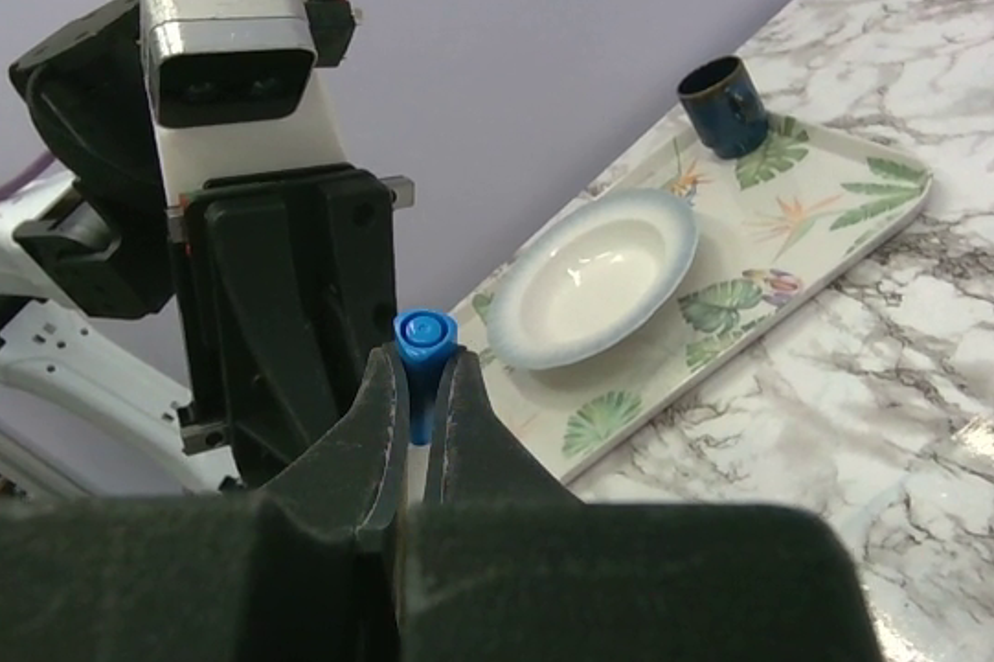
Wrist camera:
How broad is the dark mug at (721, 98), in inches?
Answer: 2.4
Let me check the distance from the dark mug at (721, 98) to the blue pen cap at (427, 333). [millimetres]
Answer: 593
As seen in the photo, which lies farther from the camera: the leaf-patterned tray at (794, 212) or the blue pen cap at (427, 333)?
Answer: leaf-patterned tray
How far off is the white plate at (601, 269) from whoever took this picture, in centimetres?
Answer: 66.5
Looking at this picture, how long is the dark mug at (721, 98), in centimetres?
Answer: 9.3
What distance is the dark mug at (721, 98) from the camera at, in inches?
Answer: 25.5
